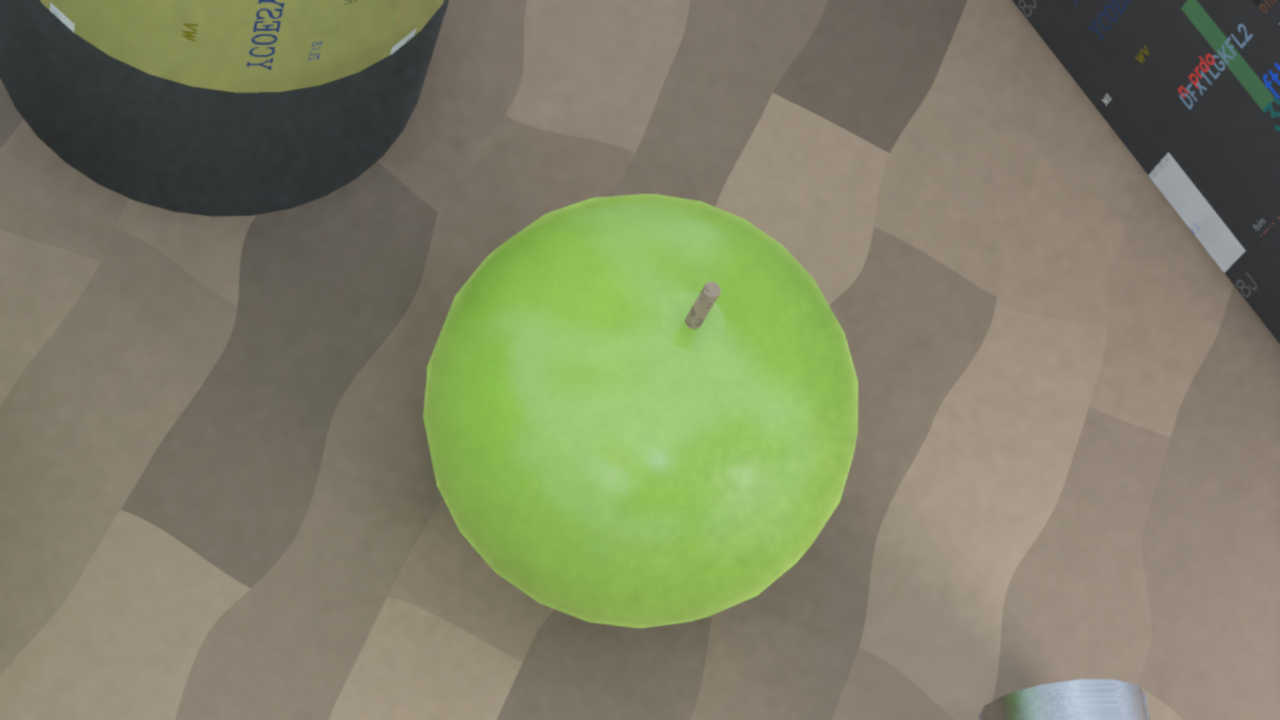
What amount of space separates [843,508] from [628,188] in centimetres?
6.9

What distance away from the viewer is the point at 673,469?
0.341 m

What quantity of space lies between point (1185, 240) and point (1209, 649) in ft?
0.267

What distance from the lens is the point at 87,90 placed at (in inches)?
14.91

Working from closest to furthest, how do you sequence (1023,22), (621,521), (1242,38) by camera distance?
(621,521) < (1242,38) < (1023,22)

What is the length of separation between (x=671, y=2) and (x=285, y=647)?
0.146m

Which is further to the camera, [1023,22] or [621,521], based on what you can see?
[1023,22]

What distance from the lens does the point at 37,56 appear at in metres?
0.382

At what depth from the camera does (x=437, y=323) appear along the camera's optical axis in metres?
0.406

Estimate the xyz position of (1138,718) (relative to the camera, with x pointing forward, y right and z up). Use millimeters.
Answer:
(378, 79, -57)

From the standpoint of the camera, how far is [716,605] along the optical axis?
361mm

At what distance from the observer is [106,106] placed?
379 millimetres

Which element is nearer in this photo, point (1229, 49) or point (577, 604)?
point (577, 604)

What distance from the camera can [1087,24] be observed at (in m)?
0.450

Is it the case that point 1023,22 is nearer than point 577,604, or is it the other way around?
point 577,604

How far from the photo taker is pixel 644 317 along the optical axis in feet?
1.131

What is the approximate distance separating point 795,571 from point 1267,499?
92 millimetres

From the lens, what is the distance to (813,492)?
1.163 feet

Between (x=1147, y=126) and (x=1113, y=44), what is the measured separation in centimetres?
1.7

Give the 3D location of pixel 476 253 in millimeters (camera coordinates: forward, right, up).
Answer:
(413, -28, 18)

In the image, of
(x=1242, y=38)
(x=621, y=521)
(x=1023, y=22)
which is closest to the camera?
(x=621, y=521)

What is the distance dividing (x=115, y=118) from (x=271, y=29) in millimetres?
41

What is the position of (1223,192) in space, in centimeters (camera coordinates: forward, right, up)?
(44.0, 10.7, 3.1)
